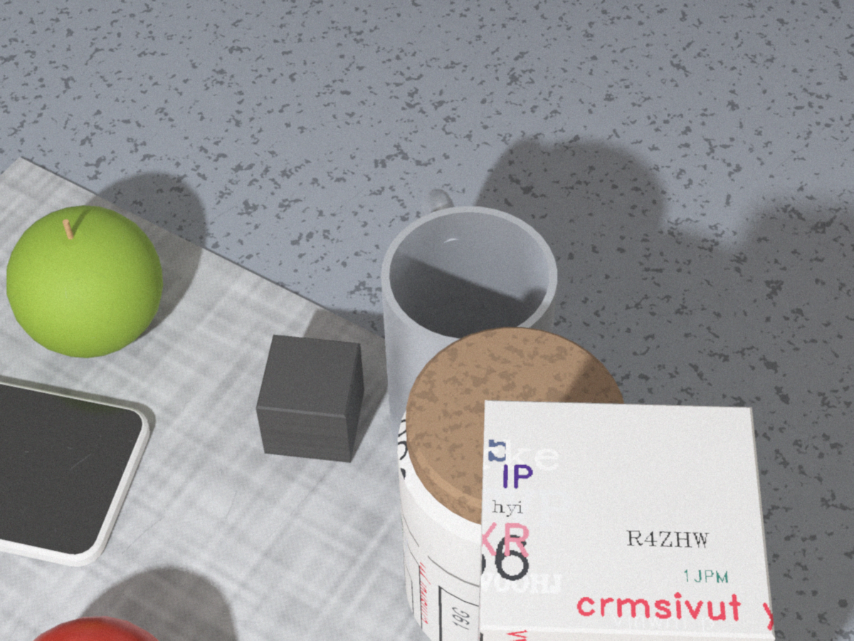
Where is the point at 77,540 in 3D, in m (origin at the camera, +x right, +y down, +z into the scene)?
(-0.141, 0.088, 0.609)

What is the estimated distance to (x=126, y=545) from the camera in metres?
0.616

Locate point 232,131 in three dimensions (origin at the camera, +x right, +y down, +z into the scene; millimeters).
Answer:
(-97, -94, 753)

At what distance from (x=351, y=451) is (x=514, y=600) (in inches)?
10.35

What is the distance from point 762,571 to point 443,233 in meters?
0.244

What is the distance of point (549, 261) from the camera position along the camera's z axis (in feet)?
1.873

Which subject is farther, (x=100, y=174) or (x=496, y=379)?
(x=100, y=174)

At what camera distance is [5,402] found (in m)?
0.648

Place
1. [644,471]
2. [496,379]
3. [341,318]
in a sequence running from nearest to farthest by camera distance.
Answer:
1. [644,471]
2. [496,379]
3. [341,318]

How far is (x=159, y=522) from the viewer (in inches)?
24.50

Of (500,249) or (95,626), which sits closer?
(95,626)

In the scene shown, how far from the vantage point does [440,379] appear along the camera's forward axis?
51.0cm

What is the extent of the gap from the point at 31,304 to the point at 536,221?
23.6 centimetres

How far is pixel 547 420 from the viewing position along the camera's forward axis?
41.1 centimetres

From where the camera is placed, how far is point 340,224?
2.352 feet

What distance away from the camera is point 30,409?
0.646 metres

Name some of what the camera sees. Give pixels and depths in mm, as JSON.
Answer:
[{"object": "block", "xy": [311, 398], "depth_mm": 613}]

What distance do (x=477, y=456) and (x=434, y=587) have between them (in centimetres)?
7.4
